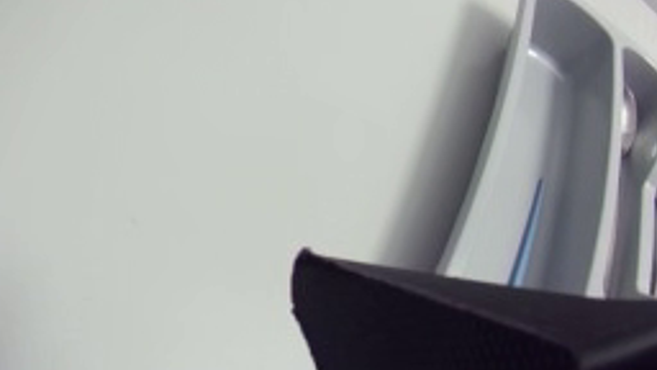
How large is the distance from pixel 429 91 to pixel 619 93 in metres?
0.141

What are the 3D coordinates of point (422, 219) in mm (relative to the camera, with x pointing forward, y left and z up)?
(326, -53, -20)

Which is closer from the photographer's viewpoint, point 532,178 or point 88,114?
point 88,114

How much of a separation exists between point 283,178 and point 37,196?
12.5 cm

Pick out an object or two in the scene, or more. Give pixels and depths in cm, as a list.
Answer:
- organizer [555, 124]: 41.3 cm

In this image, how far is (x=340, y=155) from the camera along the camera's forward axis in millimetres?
326

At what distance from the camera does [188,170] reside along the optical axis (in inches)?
11.30

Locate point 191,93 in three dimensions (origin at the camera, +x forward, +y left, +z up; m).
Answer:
(0.311, 0.075, 0.050)

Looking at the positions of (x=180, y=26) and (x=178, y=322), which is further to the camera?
(x=180, y=26)

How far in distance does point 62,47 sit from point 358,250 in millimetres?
197

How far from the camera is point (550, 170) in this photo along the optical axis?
0.384m

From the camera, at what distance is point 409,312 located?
77mm

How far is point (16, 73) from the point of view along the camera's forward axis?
27.5 cm

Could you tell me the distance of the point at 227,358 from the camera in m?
0.249

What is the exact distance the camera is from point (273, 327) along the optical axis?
0.264 metres

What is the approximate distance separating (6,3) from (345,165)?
0.726 feet

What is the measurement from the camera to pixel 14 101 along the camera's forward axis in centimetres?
26.7

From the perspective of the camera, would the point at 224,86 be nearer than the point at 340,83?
Yes
